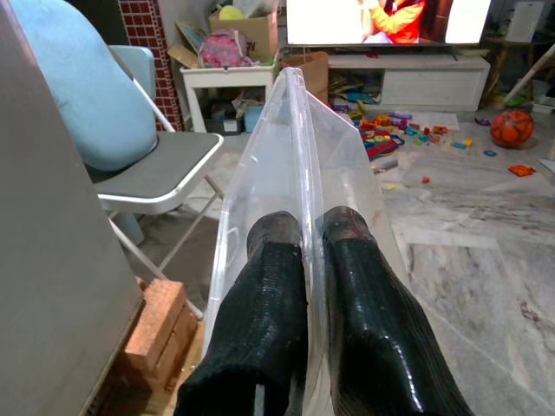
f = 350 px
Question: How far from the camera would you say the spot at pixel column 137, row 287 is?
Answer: 31.2 in

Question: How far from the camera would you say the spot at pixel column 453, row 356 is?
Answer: 34.4 in

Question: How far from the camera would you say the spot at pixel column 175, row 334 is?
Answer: 33.1 in

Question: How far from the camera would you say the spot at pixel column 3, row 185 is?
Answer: 18.6 in

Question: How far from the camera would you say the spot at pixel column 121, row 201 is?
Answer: 32.0 in

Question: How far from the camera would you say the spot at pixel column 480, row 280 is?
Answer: 41.9 in

